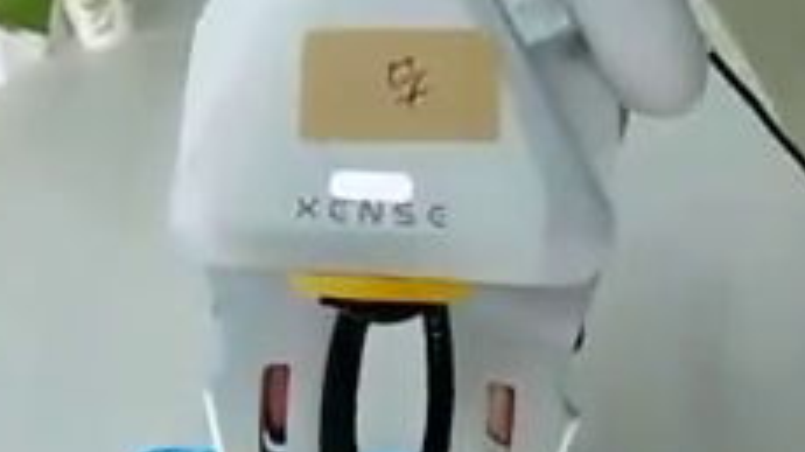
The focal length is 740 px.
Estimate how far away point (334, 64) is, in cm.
9.1
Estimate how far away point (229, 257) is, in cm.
9.7
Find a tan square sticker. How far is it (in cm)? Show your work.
Position in the image: (386, 82)
Opposite edges: (302, 85), (502, 85)
Size in the image = 502 − 302 = 200 px
Actual size ≈ 2.5 cm
Depth = focal length × actual size / size in the image = 740 × 2.5 / 200 = 9.2 cm
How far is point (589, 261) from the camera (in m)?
0.100
